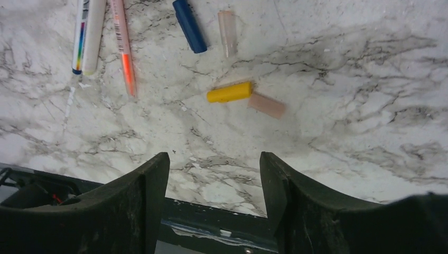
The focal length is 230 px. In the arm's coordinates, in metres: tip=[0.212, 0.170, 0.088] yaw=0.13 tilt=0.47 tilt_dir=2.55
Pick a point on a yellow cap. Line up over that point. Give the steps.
Yellow cap: at (237, 92)
Going straight down, the gripper lands at: (247, 106)
Offset right in the image: about -0.007 m
Offset up in the image: about 0.016 m
Image right, in the arm's axes = (cos(yaw), sin(yaw)) = (cos(0.13), sin(0.13)) = (0.992, 0.130)
Image up, in the arm's axes = (-sin(yaw), cos(yaw)) = (-0.130, 0.992)
Move = offset right * image right + offset up * image up = -0.007 * (0.992, 0.130) + 0.016 * (-0.130, 0.992) = (-0.009, 0.015) m
New position = tip + move = (0.212, 0.170) + (-0.009, 0.015) = (0.203, 0.185) m
Distance to move = sqrt((-0.009)^2 + 0.015^2) = 0.017 m
Lined up before moving (within 0.02 m)? 0.017 < 0.02, so yes
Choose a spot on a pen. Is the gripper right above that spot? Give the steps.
Pen: at (123, 42)
Going straight down, the gripper lands at: (247, 106)
Offset right in the image: about -0.115 m
Offset up in the image: about 0.050 m
Image right, in the arm's axes = (cos(yaw), sin(yaw)) = (cos(0.13), sin(0.13)) = (0.992, 0.130)
Image up, in the arm's axes = (-sin(yaw), cos(yaw)) = (-0.130, 0.992)
Move = offset right * image right + offset up * image up = -0.115 * (0.992, 0.130) + 0.050 * (-0.130, 0.992) = (-0.121, 0.035) m
New position = tip + move = (0.212, 0.170) + (-0.121, 0.035) = (0.091, 0.205) m
Distance to move = sqrt((-0.121)^2 + 0.035^2) = 0.126 m
Lined up (within 0.02 m)? 0.126 >= 0.02, so no
